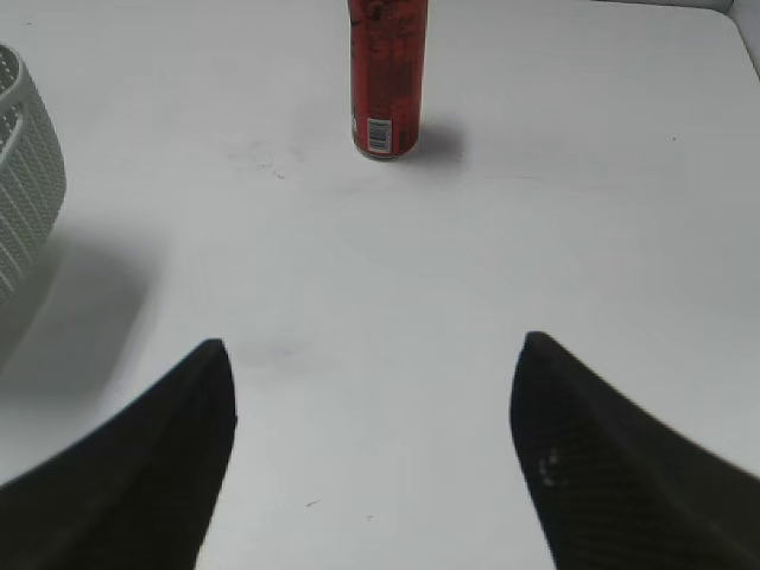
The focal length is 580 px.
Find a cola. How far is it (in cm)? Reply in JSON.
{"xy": [387, 77], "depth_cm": 41.1}
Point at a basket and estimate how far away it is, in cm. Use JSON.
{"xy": [24, 191], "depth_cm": 30.8}
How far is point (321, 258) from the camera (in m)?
0.41
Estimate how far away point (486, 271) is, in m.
0.40
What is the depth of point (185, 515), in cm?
9.3
